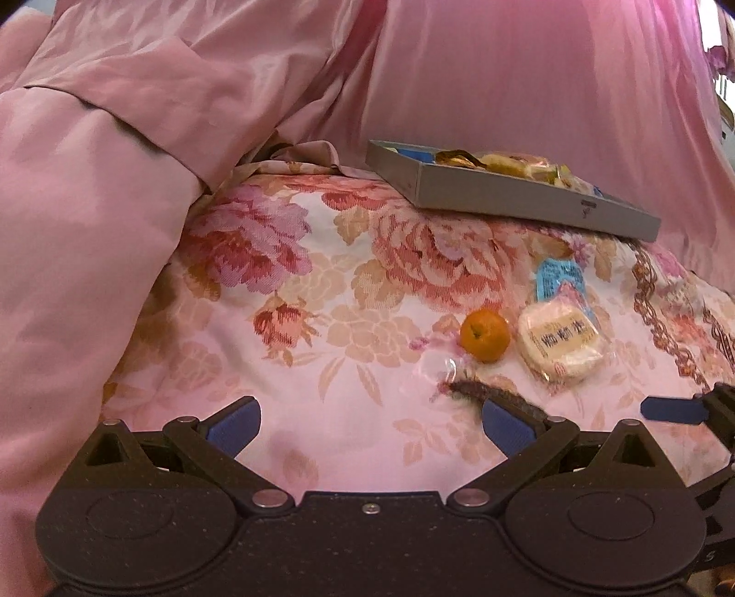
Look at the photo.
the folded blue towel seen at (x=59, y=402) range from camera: can't see any folded blue towel
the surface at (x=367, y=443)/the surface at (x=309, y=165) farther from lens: the surface at (x=309, y=165)
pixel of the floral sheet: (x=321, y=284)
